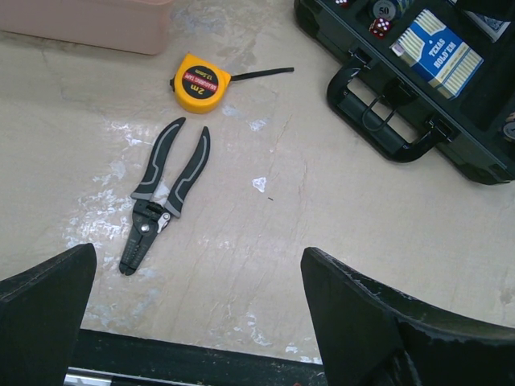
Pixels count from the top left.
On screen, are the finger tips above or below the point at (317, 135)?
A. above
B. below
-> B.
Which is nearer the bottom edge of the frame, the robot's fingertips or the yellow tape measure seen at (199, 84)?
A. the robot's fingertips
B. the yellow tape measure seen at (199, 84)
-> A.
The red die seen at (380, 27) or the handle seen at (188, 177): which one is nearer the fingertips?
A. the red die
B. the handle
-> B.
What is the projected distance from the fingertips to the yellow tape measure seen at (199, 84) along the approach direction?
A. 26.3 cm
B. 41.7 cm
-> A.
